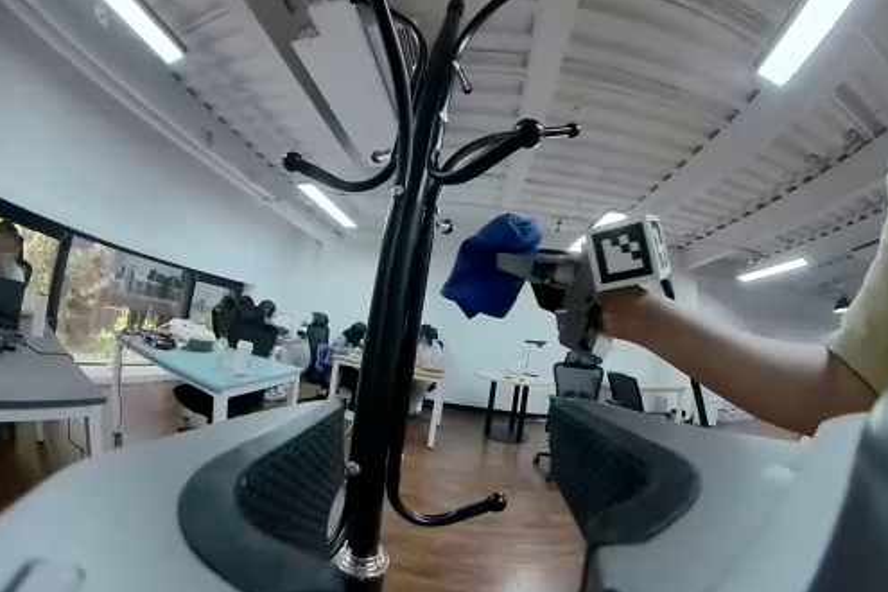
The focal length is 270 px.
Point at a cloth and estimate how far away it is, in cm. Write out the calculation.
Location: (478, 286)
Edge pixels: (468, 317), (514, 216)
Span in pixels = sqrt((514 - 468)^2 + (317 - 216)^2) = 111 px
Physical span ≈ 14.3 cm
Depth = focal length * physical span / span in pixels = 270 * 14.3 / 111 = 34.8 cm
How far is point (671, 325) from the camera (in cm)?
23.2
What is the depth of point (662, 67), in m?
1.216
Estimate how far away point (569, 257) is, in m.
0.287
